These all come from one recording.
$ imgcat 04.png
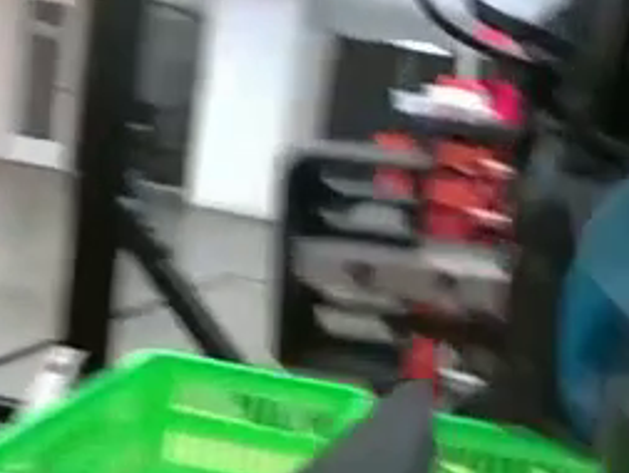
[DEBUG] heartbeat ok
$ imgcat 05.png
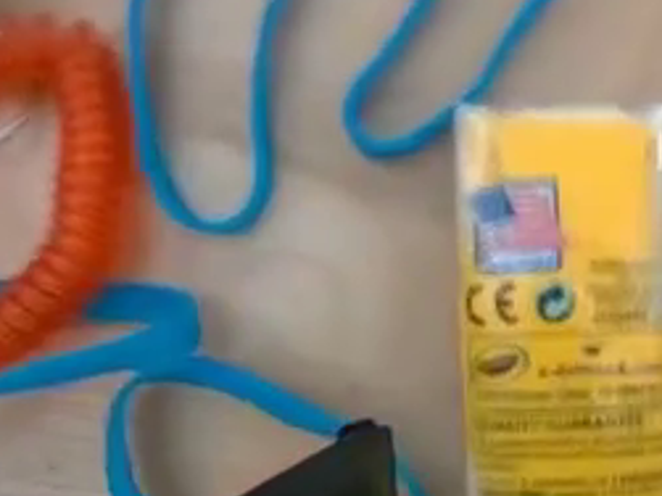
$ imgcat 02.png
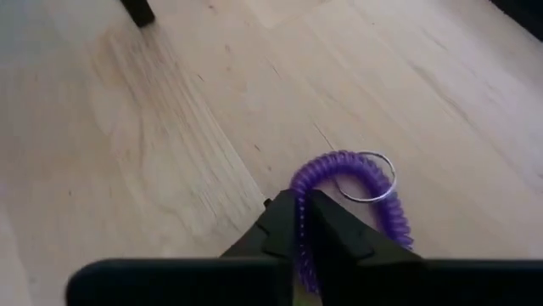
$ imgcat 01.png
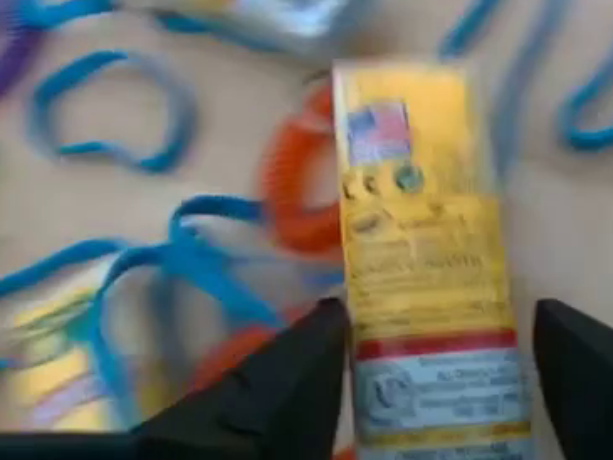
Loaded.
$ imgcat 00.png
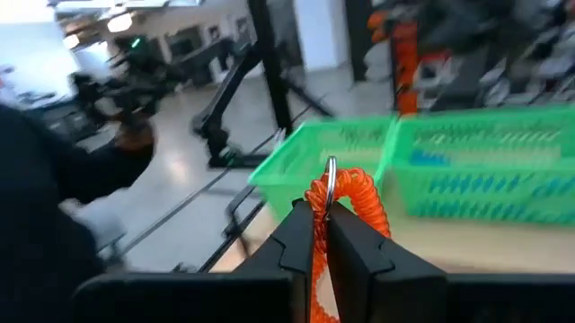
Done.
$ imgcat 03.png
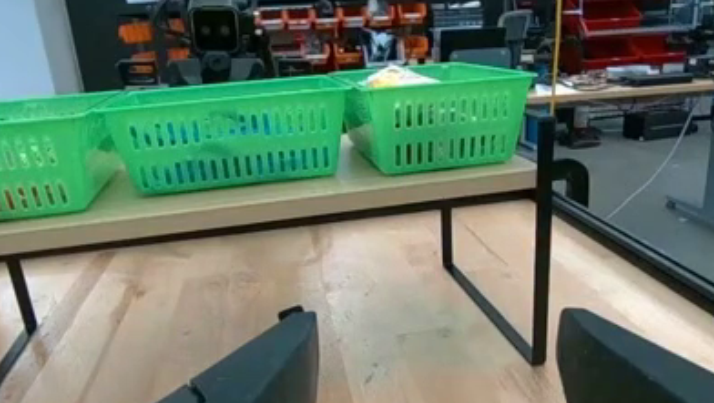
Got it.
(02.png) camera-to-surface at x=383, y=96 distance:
10.6cm
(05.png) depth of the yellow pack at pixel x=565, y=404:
11.8cm
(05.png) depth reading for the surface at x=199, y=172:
14.6cm
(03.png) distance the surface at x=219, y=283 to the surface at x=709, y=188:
286.7cm
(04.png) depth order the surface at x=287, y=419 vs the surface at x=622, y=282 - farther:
the surface at x=287, y=419
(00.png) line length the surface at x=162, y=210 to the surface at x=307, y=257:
257.8cm
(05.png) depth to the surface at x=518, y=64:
14.0cm
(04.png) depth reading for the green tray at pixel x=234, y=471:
39.2cm
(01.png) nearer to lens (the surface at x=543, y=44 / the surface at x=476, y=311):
the surface at x=476, y=311
